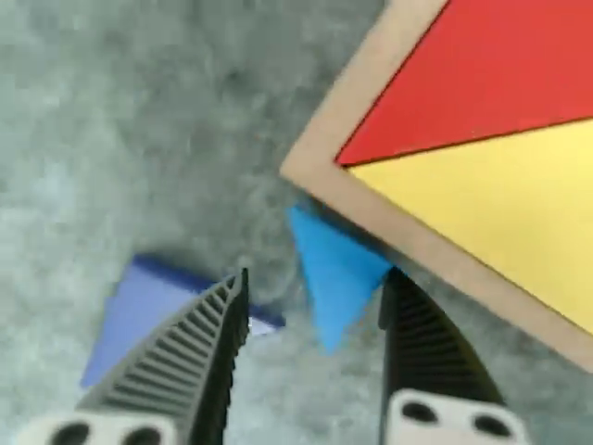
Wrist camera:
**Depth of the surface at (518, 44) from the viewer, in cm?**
That's 8.8 cm.

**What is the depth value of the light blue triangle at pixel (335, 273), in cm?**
The depth is 11.3 cm.

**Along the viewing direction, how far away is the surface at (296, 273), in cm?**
Roughly 12.6 cm.

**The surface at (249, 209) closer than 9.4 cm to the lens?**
no

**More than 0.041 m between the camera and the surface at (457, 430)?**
yes

